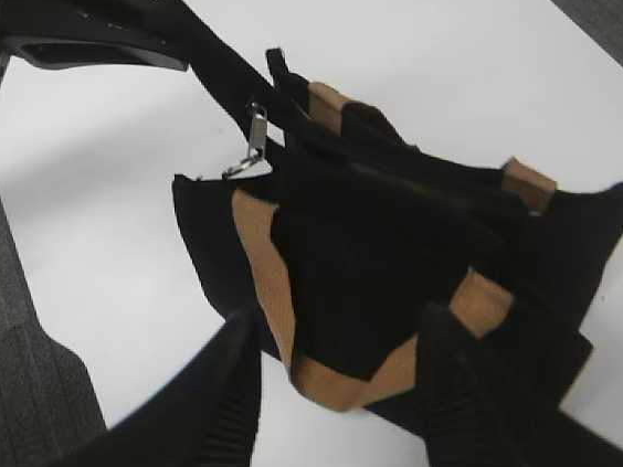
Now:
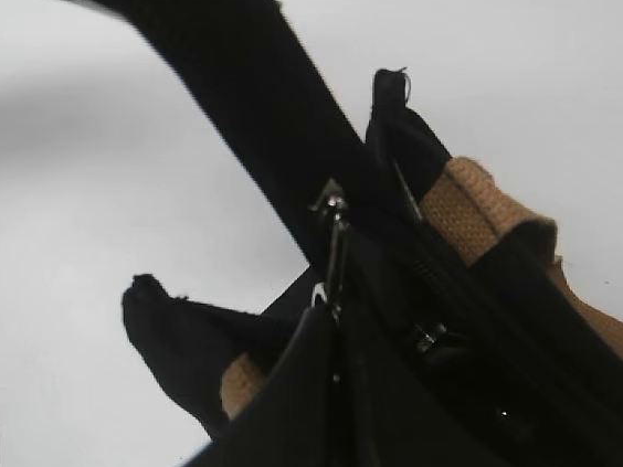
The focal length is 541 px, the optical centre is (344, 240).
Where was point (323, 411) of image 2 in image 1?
on the gripper
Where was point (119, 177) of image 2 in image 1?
[134, 203]
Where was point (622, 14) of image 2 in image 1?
[442, 13]
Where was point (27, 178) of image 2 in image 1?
[69, 222]
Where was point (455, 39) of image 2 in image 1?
[338, 57]
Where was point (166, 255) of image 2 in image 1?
[180, 243]
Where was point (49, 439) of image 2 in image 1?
[132, 377]
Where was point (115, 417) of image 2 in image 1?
[174, 350]
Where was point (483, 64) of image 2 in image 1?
[360, 67]
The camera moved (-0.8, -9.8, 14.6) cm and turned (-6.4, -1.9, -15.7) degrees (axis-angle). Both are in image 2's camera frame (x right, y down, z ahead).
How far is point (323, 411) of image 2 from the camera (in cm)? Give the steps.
In image 1: it moves with the camera, so can't triangulate
Depth by eye ≈ 8.0 cm
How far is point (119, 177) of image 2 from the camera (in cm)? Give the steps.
In image 1: (134, 203)
Lens distortion: small
With the camera's turn undone = (134, 203) rotated by (6.4, 1.9, 15.7) degrees = (176, 89)
Parallax in y = 89 − 177 = -88 px
Pixels from centre = 89 − 240 = -151 px
Depth = (focal length × move down − pixels from centre × move ahead) / parallax = (541 × (-9.8) − (-151) × 14.6) / (-88) = (-5301.8 − (-2204.6)) / (-88) = -3097.2 / (-88) = 35.2 cm
